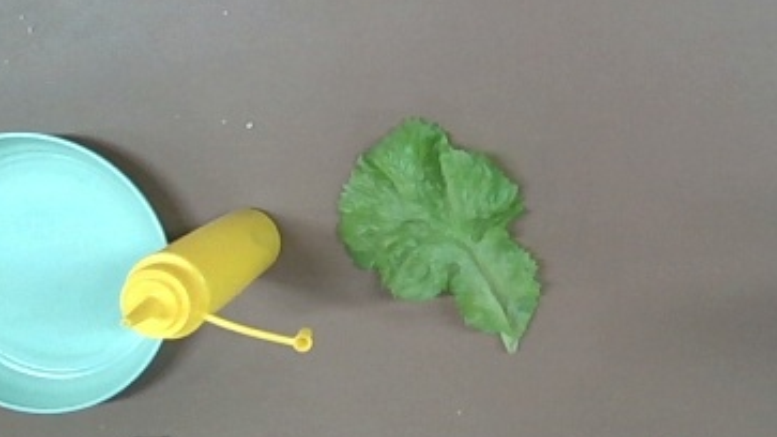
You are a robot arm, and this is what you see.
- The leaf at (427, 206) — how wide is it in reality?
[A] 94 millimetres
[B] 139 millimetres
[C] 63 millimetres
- B
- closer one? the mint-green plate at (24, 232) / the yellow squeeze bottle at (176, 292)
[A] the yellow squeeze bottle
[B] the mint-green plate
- A
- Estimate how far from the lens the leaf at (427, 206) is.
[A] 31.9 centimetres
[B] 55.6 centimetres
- B
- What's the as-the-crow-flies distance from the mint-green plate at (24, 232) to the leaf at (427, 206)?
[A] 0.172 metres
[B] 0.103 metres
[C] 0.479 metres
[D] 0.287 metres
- D
